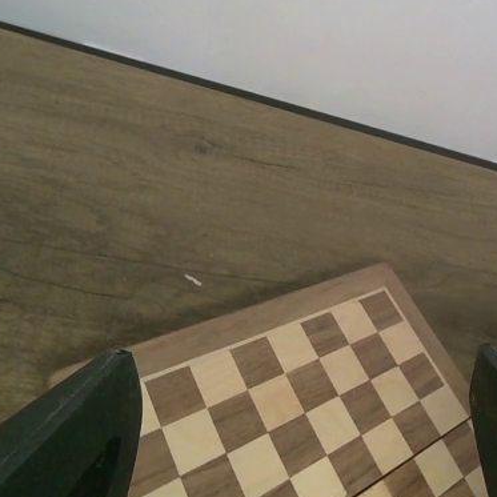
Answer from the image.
* **alignment offset from the gripper's centerline to the checked wooden board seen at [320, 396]:** right by 11 millimetres, then down by 214 millimetres
* **the checked wooden board distance from lens:** 366 millimetres
